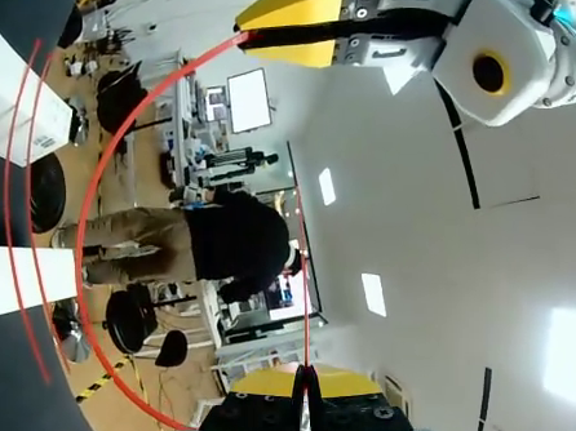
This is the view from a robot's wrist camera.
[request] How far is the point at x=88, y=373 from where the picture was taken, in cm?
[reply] 104.3 cm
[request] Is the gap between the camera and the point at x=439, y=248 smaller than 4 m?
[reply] Yes
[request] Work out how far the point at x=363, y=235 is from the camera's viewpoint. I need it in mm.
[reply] 3712 mm
